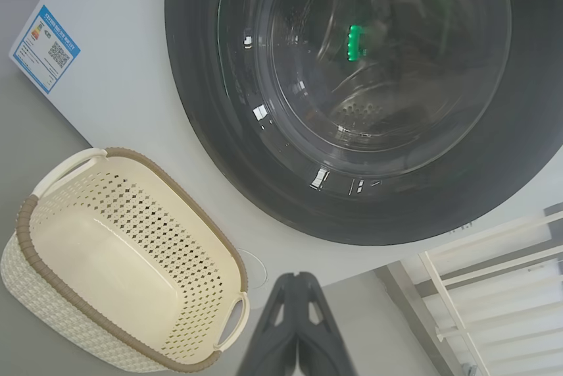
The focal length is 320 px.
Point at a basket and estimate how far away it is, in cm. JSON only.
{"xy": [123, 267], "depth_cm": 50.2}
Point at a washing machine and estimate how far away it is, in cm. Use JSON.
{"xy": [368, 124], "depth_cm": 44.2}
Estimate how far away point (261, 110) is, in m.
0.416
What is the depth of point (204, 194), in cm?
51.9
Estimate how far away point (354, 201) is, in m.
0.443
